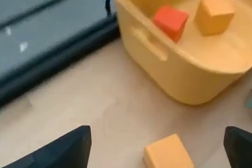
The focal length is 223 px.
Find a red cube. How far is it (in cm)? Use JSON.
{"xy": [171, 22], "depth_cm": 23.1}
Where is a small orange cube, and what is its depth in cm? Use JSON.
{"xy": [169, 160], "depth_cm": 16.6}
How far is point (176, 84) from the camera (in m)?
0.19
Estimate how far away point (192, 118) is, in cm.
21.6
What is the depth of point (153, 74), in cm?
21.4
